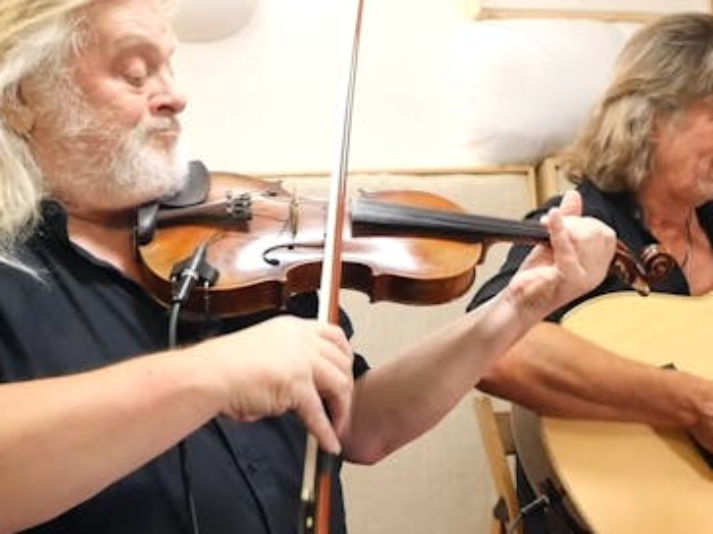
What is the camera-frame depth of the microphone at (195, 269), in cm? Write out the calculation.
Opposite edges: (208, 242), (173, 302)
Actual size across the view ≈ 7.1 cm
Apparent size = sqrt((208 - 173)^2 + (302 - 242)^2) = 69 px
Focal length ≈ 960 px
Distance from the camera = focal length * actual size / apparent size = 960 * 7.1 / 69 = 98.8 cm
